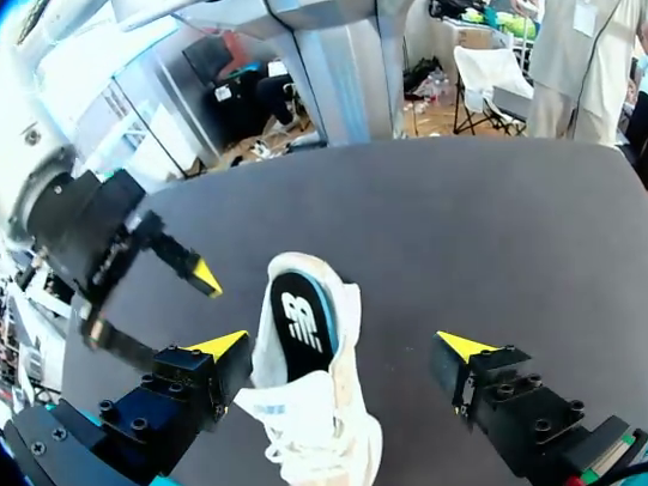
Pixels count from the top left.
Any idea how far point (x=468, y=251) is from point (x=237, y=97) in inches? 80.4 inches
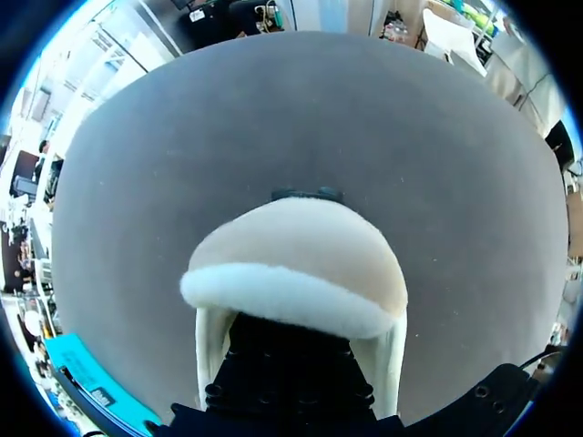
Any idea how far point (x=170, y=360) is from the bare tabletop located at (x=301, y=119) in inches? 11.4 inches
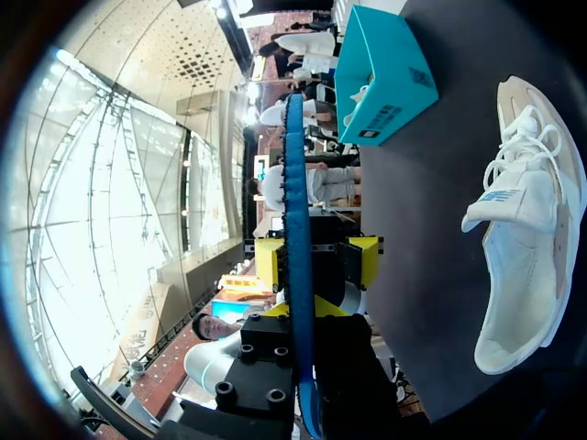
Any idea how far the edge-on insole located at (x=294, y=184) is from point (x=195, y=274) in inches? 255.0 inches
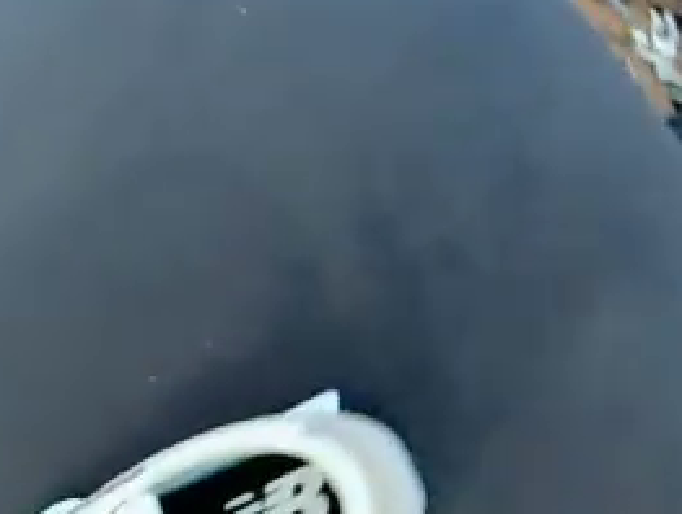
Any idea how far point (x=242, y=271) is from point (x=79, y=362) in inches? 4.2 inches
